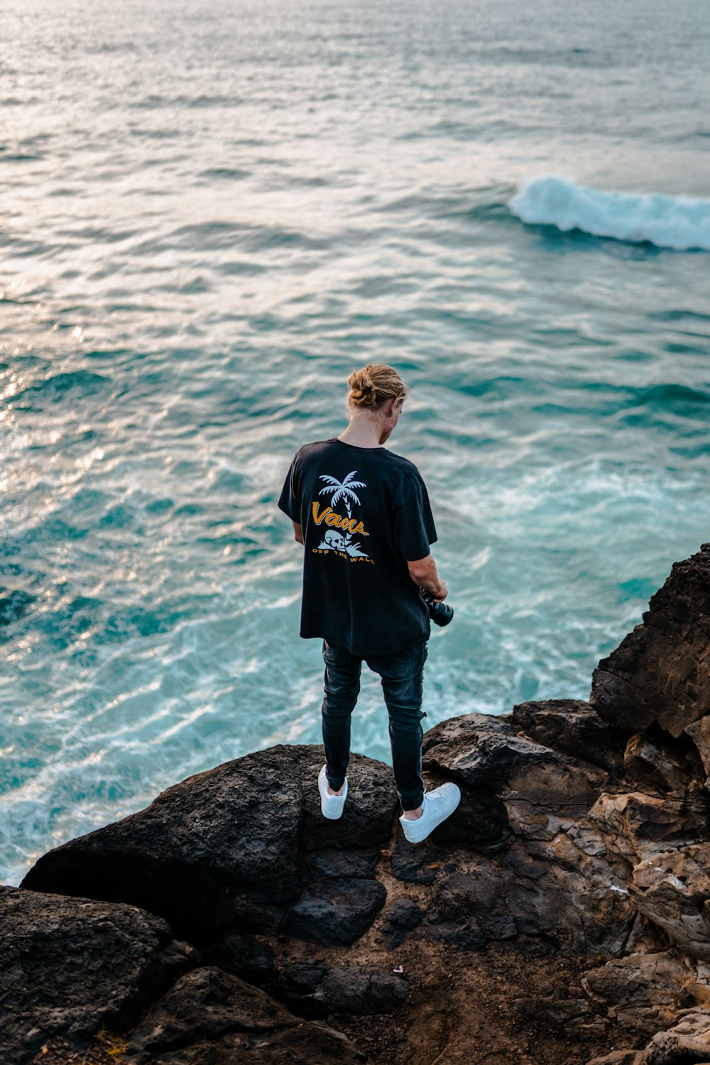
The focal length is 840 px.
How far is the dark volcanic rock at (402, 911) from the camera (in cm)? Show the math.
Endpoints: (392, 904), (417, 925)
Actual size: about 14.4 cm
Size in the image = sqrt((417 - 392)^2 + (925 - 904)^2) = 33 px
Distance = focal length * actual size / size in the image = 840 * 14.4 / 33 = 366.5 cm
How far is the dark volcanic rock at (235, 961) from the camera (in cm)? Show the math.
Endpoints: (204, 947), (274, 977)
Actual size: about 32.3 cm
Size in the image = sqrt((274 - 204)^2 + (977 - 947)^2) = 76 px
Distance = focal length * actual size / size in the image = 840 * 32.3 / 76 = 357.0 cm
